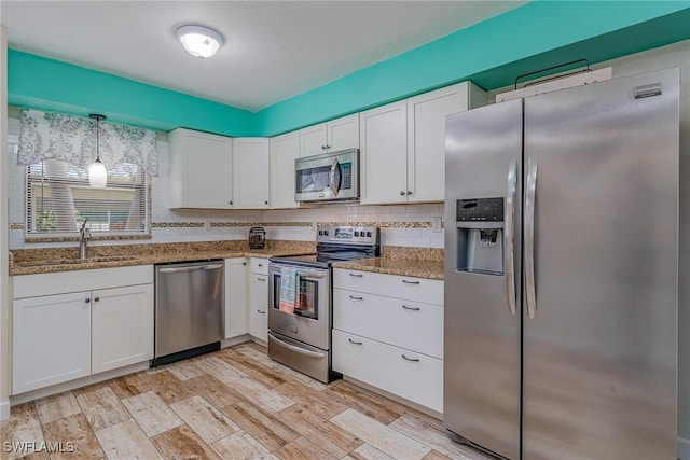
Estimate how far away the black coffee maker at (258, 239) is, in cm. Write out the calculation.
Edges: (257, 226), (257, 249)
Actual size ≈ 26.4 cm
Apparent size = 249 - 226 = 23 px
Focal length ≈ 350 px
Depth = focal length · actual size / apparent size = 350 · 26.4 / 23 = 401.7 cm
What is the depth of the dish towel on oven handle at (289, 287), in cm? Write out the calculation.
Edges: (289, 267), (287, 313)
Actual size ≈ 39.1 cm
Apparent size = √((289 - 287)² + (313 - 267)²) = 46 px
Depth = focal length · actual size / apparent size = 350 · 39.1 / 46 = 297.5 cm
